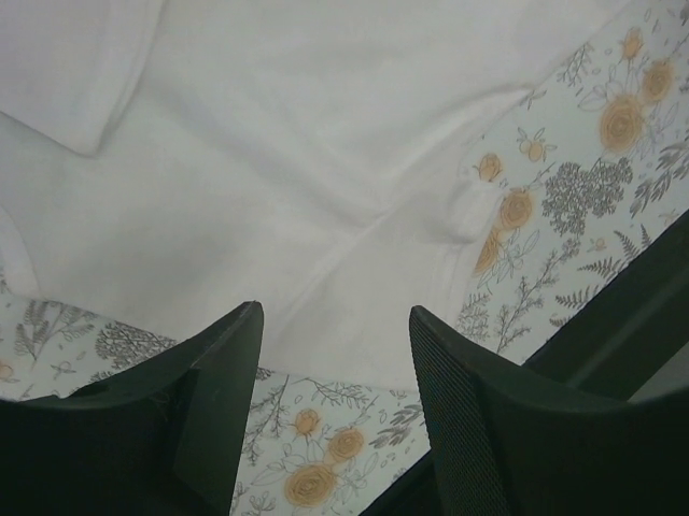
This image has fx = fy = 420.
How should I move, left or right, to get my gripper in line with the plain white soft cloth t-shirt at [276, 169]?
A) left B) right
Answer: A) left
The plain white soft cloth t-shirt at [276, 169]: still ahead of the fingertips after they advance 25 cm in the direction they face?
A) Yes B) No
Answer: B) No
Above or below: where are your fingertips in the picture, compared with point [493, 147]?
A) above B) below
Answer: B) below
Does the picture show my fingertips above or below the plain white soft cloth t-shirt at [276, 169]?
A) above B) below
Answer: B) below
